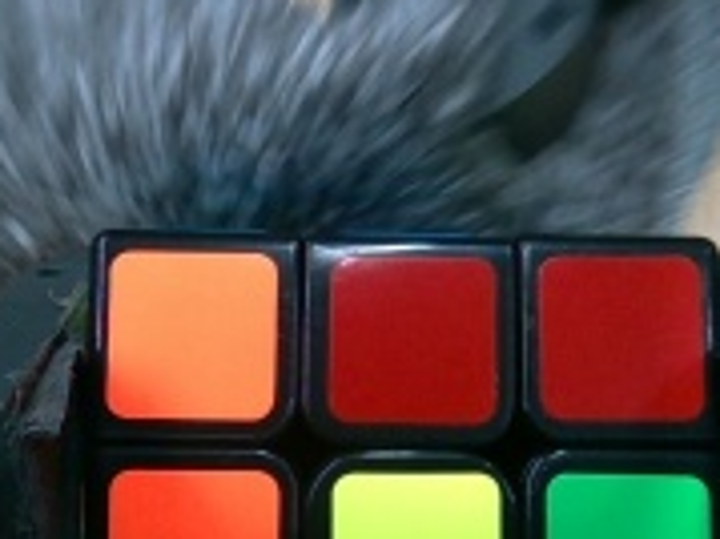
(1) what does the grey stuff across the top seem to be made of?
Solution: fur or fake fur
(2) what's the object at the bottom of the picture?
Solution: it's a puzzle cube with coloured squares and black edges.
(3) What is the Euclidean distance between the point at 6,476 and the puzzle cube near 408,520?
Solution: 31 millimetres
(4) What's the distance to the puzzle cube near 408,520 from the camera position?
Solution: 67 millimetres
(5) Work out how far the point at 649,452 is from the camera's viewpoint.
Solution: 70 millimetres
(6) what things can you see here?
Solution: a puzzle cube and something grey and furry
